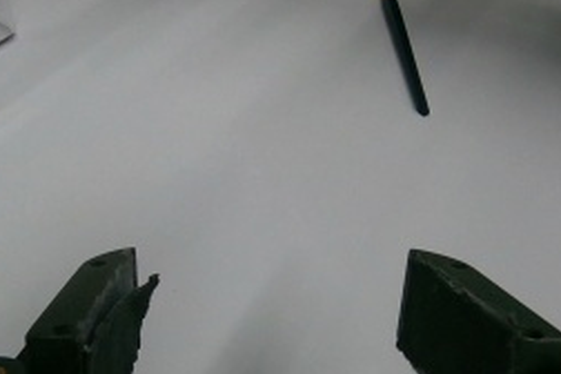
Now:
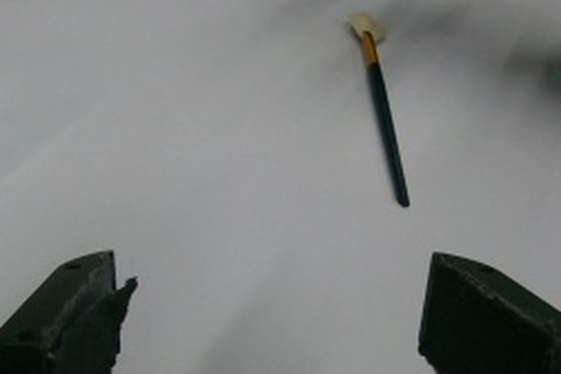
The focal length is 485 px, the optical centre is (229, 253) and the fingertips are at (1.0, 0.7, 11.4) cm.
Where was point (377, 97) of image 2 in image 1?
[393, 20]
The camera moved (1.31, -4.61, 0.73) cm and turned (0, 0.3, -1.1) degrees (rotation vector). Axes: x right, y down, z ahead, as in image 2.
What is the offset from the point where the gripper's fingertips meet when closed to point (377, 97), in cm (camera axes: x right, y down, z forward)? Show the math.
Match in image 1: (393, 20)
Lens distortion: small
Without the rotation = (393, 20) rotated by (0, -0.3, 1.1) degrees = (395, 24)
Parallax in y = 24 - 97 = -73 px
Pixels from centre = 24 - 253 = -229 px
Depth = (focal length · move down - pixels from centre · move ahead) / parallax = (485 · (-4.61) - (-229) · 0.73) / (-73) = (-2235.85 - (-167.17)) / (-73) = -2068.68 / (-73) = 28.3 cm
Right of the camera = (x - centre x) · depth / focal length = (377 - 229) · 28.3 / 485 = 8.6 cm
Down from the camera = (y - centre y) · depth / focal length = (97 - 253) · 28.3 / 485 = -9.1 cm
Offset = (right, down, depth) - fingertips = (8.6, -9.1, 28.3) - (1.0, 0.7, 11.4) = (7.6, -9.8, 16.9) cm
Between the fingers? no
